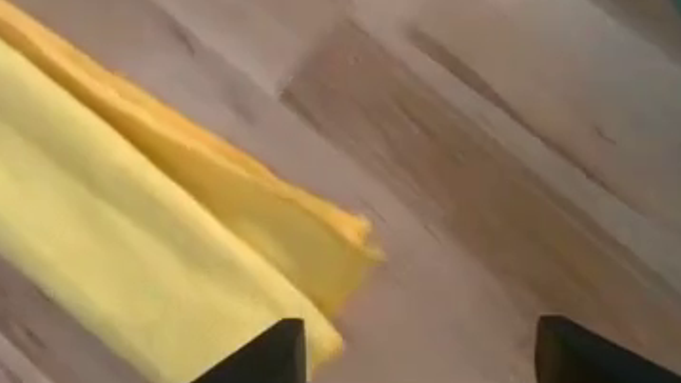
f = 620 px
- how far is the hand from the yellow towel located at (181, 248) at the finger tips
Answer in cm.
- 13.5 centimeters
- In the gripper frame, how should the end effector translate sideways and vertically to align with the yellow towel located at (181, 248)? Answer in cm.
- left by 7.7 centimeters; down by 2.4 centimeters
